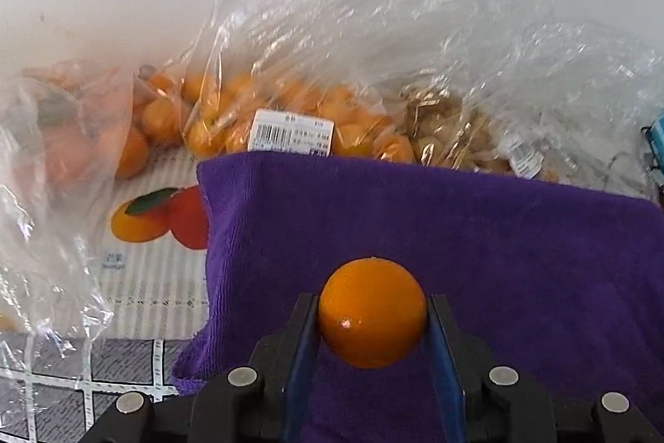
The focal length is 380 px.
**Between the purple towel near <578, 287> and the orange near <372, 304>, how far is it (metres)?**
0.201 meters

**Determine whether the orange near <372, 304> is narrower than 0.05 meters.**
yes

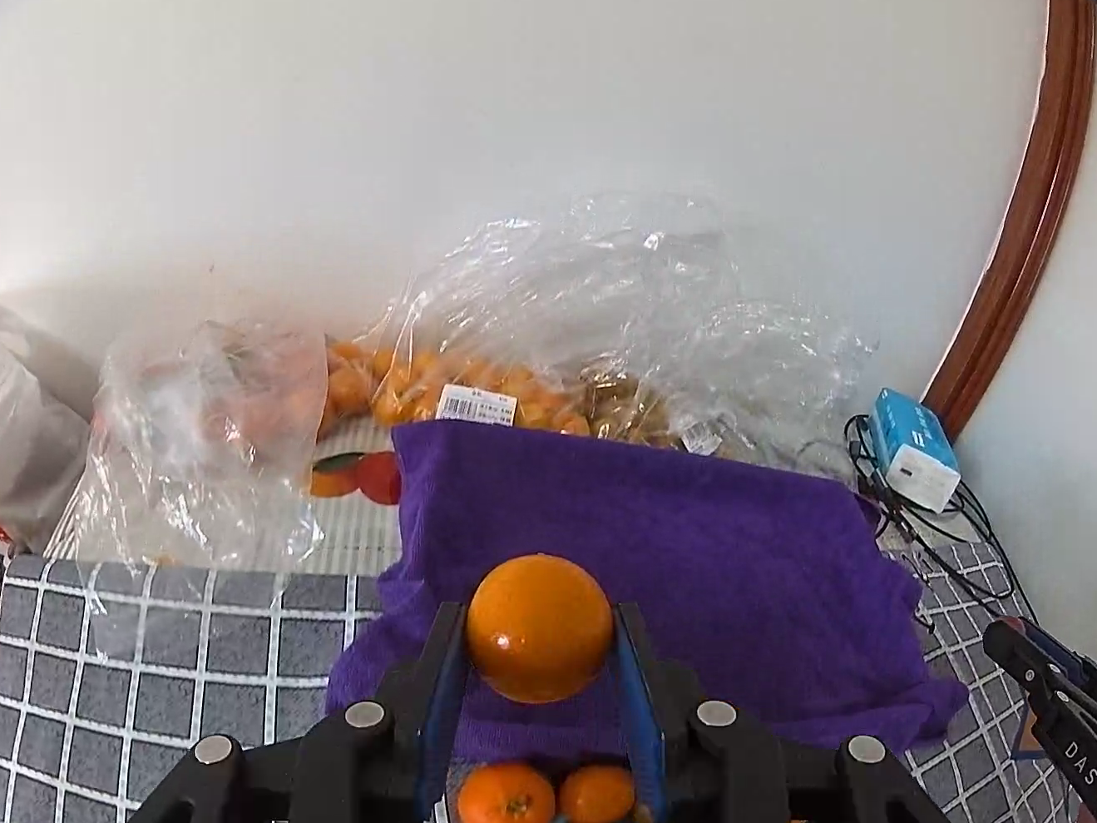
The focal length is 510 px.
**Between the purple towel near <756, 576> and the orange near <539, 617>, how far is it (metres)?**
0.279 meters

